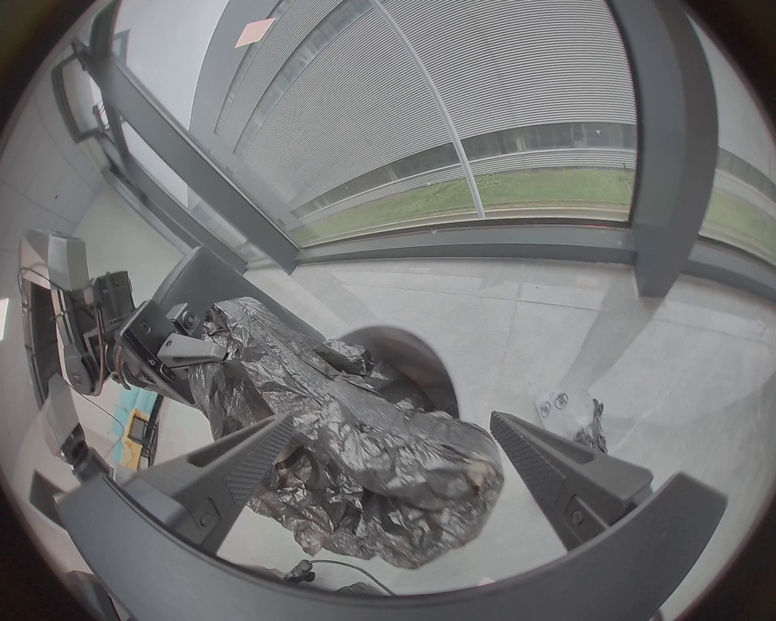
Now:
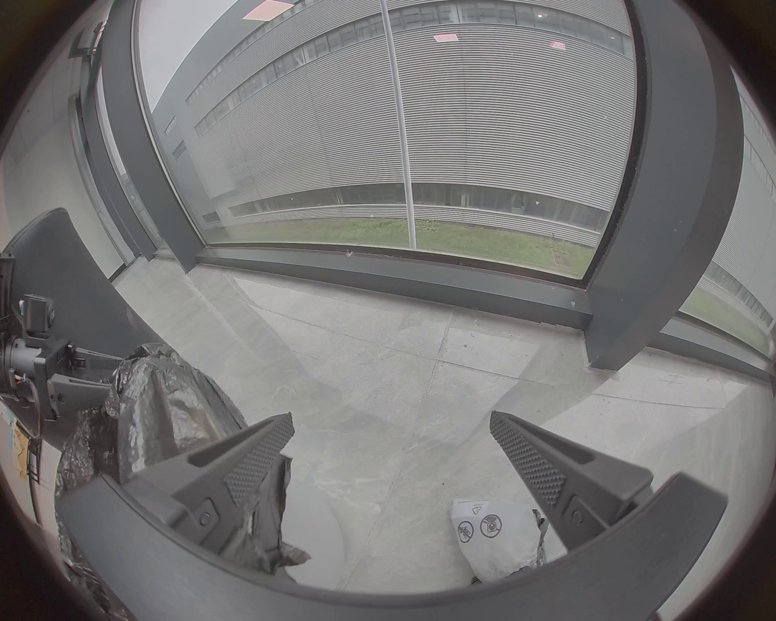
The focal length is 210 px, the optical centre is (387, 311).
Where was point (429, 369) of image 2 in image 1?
[512, 307]
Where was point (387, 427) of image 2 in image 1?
[486, 350]
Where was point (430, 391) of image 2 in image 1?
[514, 322]
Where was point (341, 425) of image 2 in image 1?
[454, 353]
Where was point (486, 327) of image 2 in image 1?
[551, 272]
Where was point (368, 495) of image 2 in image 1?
[478, 397]
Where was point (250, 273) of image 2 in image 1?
[350, 262]
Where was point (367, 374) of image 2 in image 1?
[467, 317]
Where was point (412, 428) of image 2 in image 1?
[504, 349]
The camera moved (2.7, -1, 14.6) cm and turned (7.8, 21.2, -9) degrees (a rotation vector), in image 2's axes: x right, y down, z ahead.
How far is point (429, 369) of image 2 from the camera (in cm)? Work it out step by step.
Same point in image 1: (512, 307)
Lens distortion: too large to triangulate
Depth by eye ≈ 31.9 cm
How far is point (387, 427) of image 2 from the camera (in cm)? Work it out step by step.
Same point in image 1: (486, 350)
Lens distortion: too large to triangulate
Depth by eye ≈ 26.7 cm
